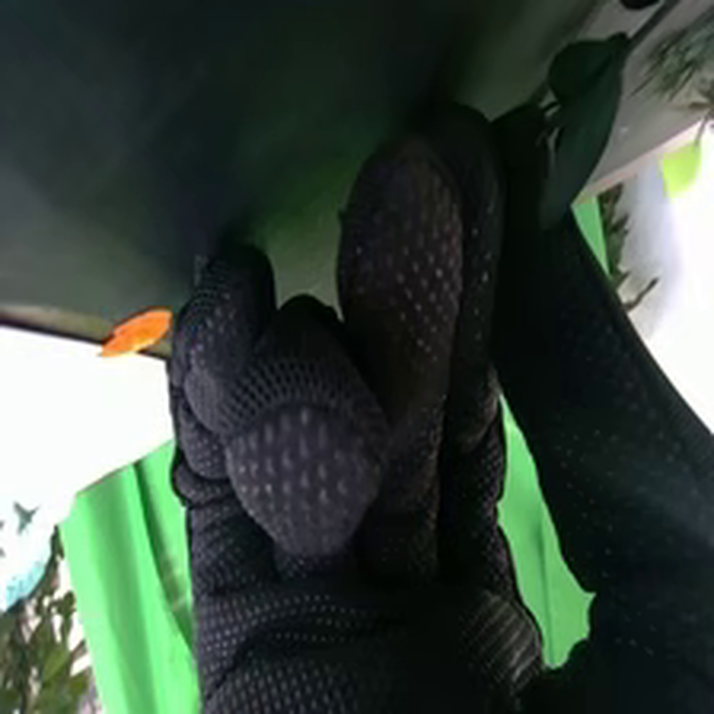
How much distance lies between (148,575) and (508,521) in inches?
49.27

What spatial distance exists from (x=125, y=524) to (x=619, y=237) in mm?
2789

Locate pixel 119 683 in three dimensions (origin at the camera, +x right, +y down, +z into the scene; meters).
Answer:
(-0.793, 0.609, 1.173)

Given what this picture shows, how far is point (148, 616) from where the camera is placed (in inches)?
47.40

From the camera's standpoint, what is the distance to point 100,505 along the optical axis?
1.181 metres

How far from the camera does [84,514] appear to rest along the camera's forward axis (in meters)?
1.162

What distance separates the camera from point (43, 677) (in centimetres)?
229.8

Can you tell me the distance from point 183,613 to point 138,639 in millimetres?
154

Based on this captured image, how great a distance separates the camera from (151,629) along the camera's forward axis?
120.3 centimetres

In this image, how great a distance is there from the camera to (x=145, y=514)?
119.6cm

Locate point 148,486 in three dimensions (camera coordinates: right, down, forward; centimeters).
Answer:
(-71.4, 24.9, 120.4)

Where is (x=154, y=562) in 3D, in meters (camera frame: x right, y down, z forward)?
(-0.687, 0.390, 1.192)

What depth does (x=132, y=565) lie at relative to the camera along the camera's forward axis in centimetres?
120.4

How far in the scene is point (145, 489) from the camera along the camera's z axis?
47.31 inches

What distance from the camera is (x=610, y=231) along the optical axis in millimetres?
2333
